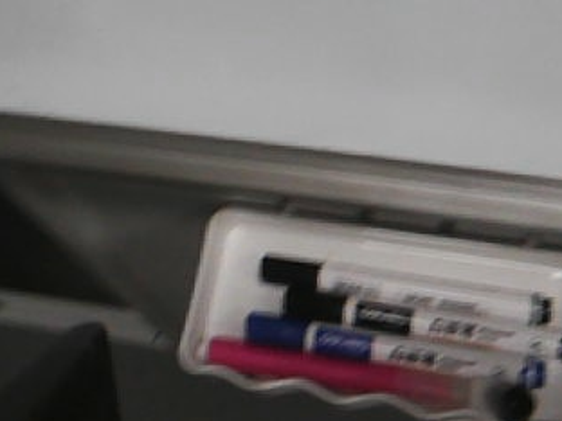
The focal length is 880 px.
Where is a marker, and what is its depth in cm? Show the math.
Pixel: (379, 285)
Opposite edges: (262, 268), (552, 313)
Size in the image = √((552 - 262)² + (313 - 268)²) = 293 px
Actual size ≈ 14.4 cm
Depth = focal length × actual size / size in the image = 880 × 14.4 / 293 = 43.2 cm
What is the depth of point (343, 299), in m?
0.428
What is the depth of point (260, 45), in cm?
28.5
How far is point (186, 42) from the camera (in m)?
0.290
